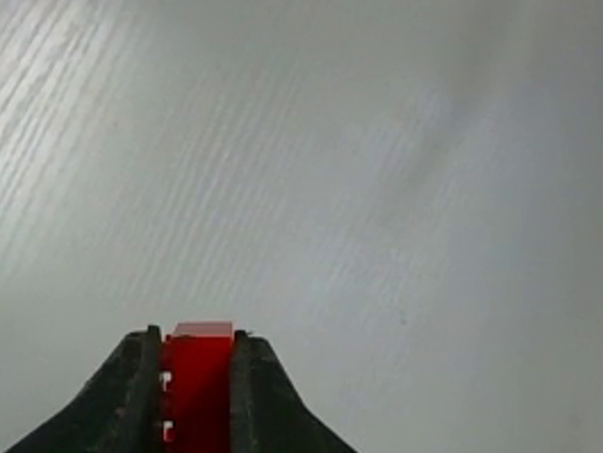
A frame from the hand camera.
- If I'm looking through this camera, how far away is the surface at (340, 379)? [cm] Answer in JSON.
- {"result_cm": 37.0}
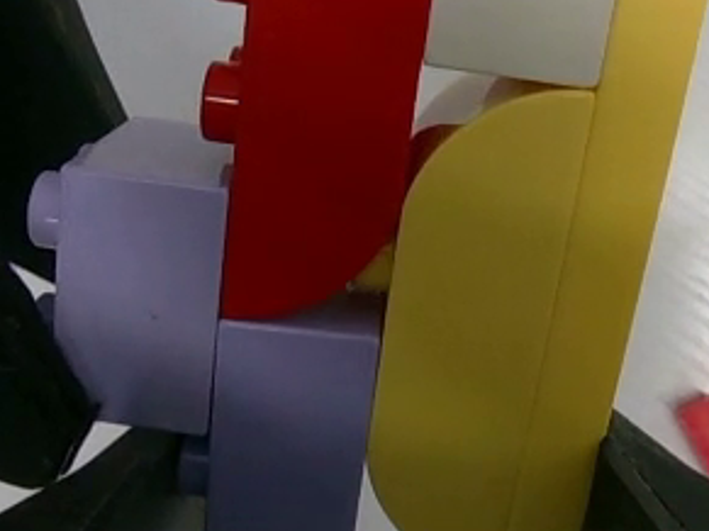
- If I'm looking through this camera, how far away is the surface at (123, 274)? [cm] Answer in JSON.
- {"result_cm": 11.2}
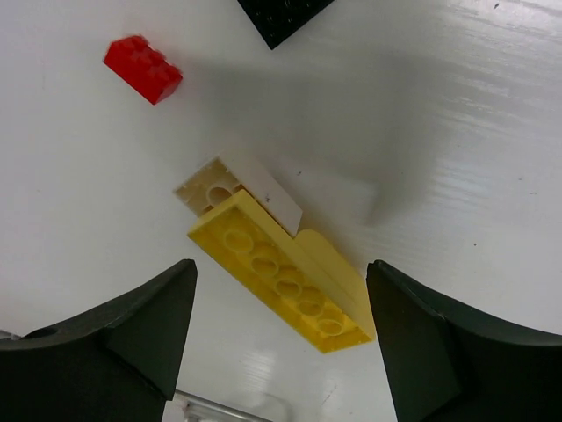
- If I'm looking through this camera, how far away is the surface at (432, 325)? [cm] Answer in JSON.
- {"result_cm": 8.5}
